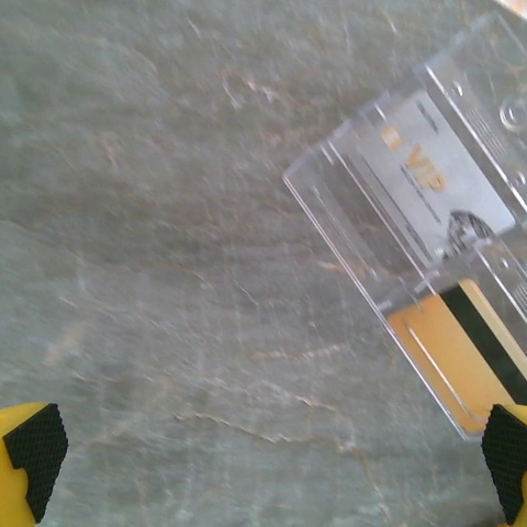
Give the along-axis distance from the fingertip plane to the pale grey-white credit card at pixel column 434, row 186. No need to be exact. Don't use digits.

Sixteen centimetres

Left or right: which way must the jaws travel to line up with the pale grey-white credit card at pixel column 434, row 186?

Right

